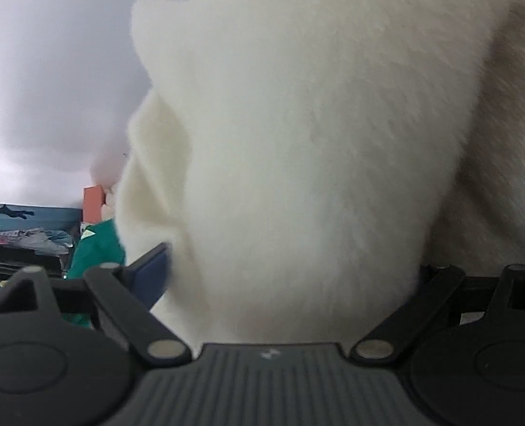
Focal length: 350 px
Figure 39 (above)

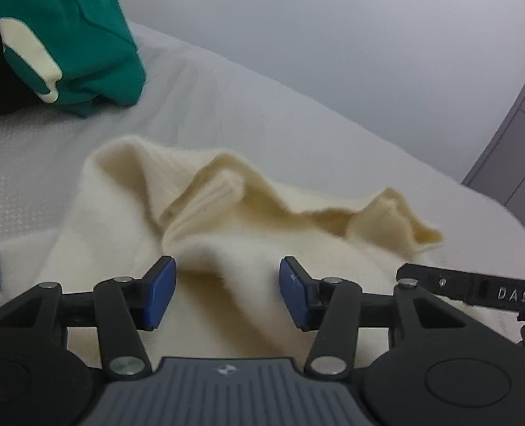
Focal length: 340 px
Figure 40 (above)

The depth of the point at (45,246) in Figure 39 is 4.7 ft.
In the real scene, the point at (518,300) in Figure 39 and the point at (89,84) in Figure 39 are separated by 5.4 ft, point to point.
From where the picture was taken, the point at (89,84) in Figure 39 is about 4.5 ft away.
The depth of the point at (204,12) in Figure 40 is 4.0 ft.
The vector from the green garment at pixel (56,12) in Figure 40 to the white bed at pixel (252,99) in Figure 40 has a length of 1.1 ft.
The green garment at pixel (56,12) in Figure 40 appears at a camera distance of 0.8 ft.
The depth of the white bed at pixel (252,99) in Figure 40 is 1.7 ft.
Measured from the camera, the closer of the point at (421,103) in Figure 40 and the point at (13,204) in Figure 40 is the point at (13,204) in Figure 40.
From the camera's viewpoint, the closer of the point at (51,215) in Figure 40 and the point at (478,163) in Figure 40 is the point at (51,215) in Figure 40.
